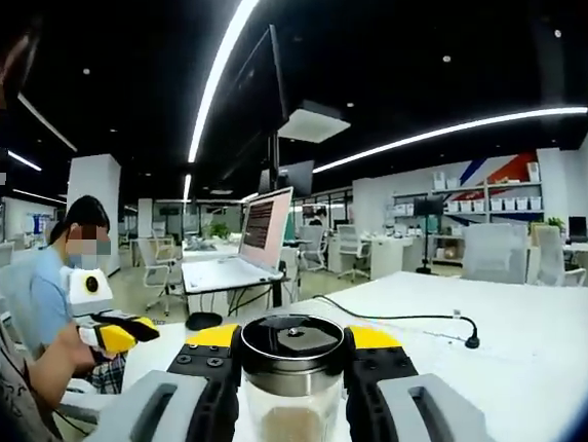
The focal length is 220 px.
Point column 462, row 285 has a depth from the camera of 0.68 m.
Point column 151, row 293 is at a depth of 2.64 m.
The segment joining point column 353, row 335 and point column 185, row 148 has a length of 4.66 m.
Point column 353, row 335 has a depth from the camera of 0.09 m.
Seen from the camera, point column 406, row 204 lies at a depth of 4.72 m.
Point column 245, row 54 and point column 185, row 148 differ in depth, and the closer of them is point column 245, row 54.
